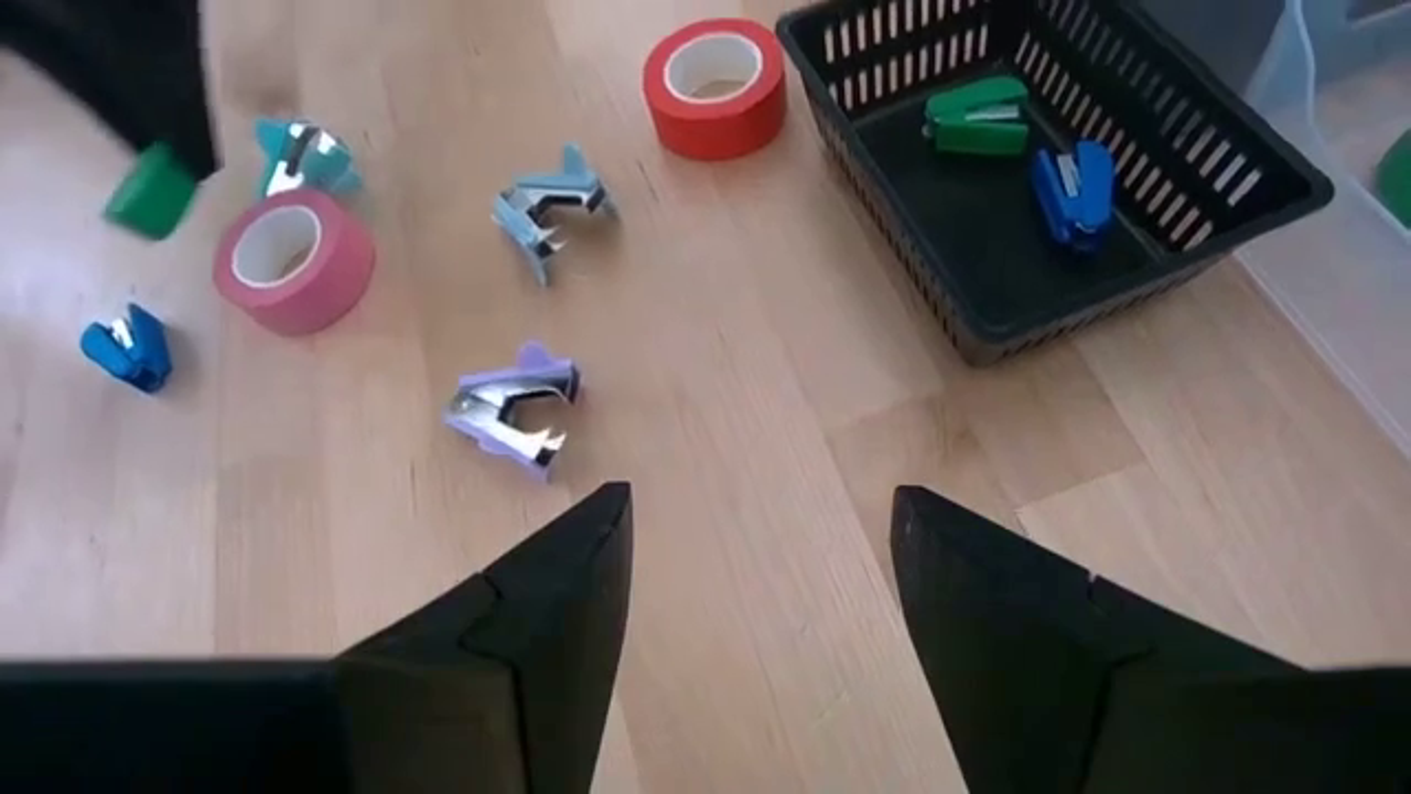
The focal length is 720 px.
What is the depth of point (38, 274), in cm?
36.4
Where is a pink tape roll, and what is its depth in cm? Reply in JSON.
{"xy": [296, 254], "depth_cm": 32.2}
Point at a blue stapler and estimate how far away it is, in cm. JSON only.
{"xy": [124, 345], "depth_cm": 30.9}
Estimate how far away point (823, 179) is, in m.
0.30
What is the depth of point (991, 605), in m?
0.08
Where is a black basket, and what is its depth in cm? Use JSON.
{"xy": [1218, 184], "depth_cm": 23.3}
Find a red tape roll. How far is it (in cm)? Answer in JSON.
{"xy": [722, 54], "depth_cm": 32.2}
